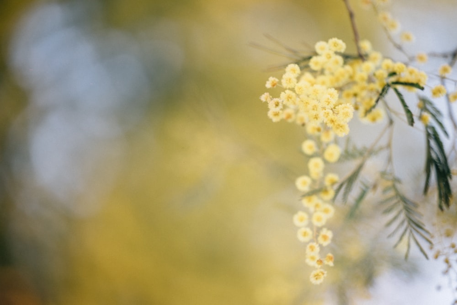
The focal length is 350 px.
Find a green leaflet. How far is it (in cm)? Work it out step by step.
Pixel: (404, 217)
Endpoints: (385, 173), (427, 258)
Size in the image = sqrt((427 - 385)^2 + (258 - 173)^2) = 95 px
Real size ≈ 4.3 cm
Distance = focal length * real size / size in the image = 350 * 4.3 / 95 = 15.8 cm
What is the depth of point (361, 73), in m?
0.155
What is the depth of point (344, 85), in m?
0.163
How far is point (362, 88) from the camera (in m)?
0.156
